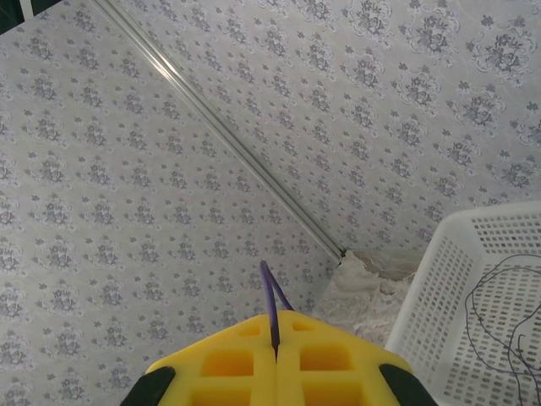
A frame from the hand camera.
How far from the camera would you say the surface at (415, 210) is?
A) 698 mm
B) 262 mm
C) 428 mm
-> A
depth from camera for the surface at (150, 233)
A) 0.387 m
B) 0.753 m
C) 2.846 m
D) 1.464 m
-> B
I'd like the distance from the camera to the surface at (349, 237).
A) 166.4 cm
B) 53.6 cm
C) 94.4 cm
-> C
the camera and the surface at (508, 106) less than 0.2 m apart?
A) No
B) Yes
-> A
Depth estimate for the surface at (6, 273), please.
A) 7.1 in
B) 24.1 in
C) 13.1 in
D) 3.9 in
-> B
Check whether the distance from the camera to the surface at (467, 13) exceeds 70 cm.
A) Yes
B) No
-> B
